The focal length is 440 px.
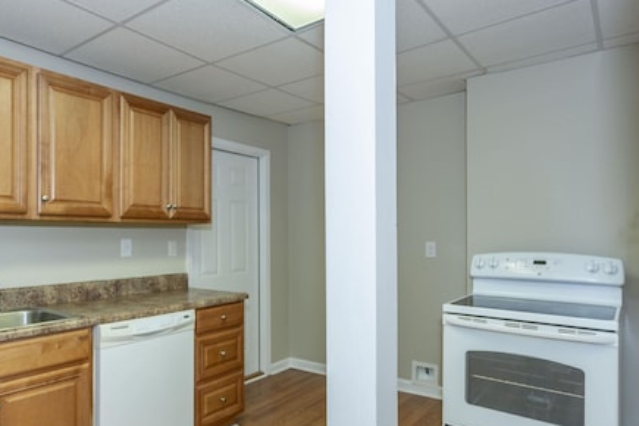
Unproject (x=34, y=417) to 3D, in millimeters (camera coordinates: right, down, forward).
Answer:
(-1250, 898, 1767)

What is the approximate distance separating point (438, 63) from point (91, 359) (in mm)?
2585

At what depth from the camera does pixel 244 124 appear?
381cm

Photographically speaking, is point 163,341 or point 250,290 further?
point 250,290

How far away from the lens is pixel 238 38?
2.36 meters

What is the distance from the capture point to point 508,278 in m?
2.76

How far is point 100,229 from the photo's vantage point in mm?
2686

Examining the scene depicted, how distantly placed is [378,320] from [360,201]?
10.6 inches

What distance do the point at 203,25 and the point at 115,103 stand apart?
2.29ft

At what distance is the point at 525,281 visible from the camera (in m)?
2.73

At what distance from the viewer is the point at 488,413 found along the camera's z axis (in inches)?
91.2

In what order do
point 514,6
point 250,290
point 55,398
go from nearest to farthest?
point 55,398
point 514,6
point 250,290

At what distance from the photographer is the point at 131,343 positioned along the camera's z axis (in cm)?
215

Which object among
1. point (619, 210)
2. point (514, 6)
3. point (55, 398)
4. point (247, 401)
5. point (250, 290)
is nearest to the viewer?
point (55, 398)

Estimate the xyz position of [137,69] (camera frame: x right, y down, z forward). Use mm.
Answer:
(-1143, -888, 2710)

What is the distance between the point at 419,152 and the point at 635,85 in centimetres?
136

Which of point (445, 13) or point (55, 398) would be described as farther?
point (445, 13)

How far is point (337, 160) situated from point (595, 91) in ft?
7.94

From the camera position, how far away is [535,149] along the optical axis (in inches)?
117

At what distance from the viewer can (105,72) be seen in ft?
8.95

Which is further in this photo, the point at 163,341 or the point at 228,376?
the point at 228,376

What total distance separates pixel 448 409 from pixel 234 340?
1.34 m

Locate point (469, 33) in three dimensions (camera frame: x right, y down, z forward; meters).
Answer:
(0.76, -0.93, 2.46)
